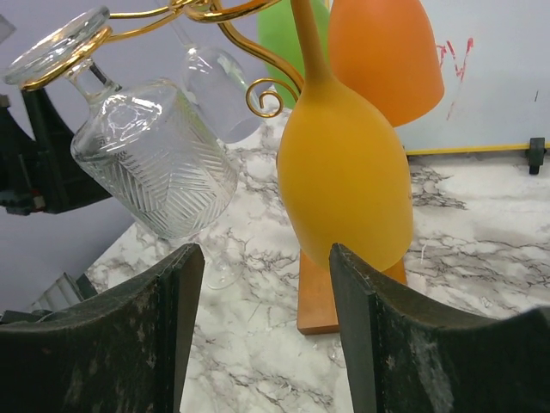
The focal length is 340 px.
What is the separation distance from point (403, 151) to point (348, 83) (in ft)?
0.305

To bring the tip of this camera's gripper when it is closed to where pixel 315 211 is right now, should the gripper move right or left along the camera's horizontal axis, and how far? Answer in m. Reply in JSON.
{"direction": "right", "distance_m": 0.026}

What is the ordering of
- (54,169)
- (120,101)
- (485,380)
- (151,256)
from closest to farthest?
(485,380) < (120,101) < (54,169) < (151,256)

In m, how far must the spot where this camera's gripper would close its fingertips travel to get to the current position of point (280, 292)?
0.292

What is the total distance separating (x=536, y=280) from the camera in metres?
0.312

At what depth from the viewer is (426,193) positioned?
16.92 inches

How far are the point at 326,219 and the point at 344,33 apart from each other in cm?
14.0

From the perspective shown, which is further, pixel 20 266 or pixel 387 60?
pixel 20 266

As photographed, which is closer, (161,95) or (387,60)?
(161,95)

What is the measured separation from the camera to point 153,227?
197 mm

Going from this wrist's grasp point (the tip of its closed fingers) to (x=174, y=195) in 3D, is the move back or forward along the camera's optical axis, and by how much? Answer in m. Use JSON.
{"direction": "forward", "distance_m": 0.034}

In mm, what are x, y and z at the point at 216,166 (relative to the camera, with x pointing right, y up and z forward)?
(-35, 24, 194)

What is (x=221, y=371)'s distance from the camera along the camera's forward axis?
0.391m

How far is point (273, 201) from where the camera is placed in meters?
0.547

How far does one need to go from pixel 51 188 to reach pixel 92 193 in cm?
3.3

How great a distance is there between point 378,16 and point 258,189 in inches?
15.44

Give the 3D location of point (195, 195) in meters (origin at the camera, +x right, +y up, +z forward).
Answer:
(-0.046, 0.007, 0.188)

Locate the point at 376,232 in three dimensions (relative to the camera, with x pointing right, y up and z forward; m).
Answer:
(0.054, -0.013, 0.183)

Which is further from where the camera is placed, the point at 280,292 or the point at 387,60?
the point at 280,292

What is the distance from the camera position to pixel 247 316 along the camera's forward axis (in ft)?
1.396

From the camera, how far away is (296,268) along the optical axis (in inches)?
17.34

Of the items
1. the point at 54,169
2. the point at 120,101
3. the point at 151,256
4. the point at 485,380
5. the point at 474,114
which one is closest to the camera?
the point at 485,380

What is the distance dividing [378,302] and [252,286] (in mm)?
386

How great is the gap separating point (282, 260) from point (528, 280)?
0.898 feet

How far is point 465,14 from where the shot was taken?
38.6 cm

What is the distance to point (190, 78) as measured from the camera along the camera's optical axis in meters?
0.335

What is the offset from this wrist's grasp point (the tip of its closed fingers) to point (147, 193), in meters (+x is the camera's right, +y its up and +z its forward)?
(-0.063, 0.028, 0.029)
